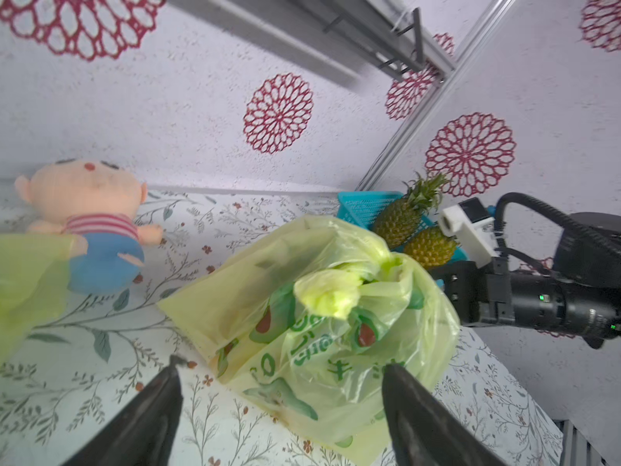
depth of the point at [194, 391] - 28.1cm
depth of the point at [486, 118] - 70.5cm
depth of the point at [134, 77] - 33.3cm
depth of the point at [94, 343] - 26.0cm
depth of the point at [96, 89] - 31.6cm
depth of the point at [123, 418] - 6.6cm
